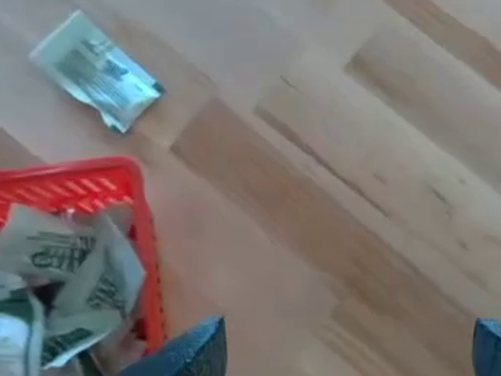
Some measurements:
in the photo, which way should the gripper shift sideways to get in line with the small pale green-and-white wrinkly packet? -> left
Would the fingertips overshoot the small pale green-and-white wrinkly packet if the gripper advanced 29 cm? True or false? -> true
